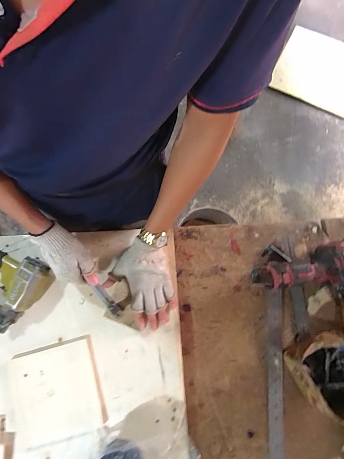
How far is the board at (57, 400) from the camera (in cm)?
53.7
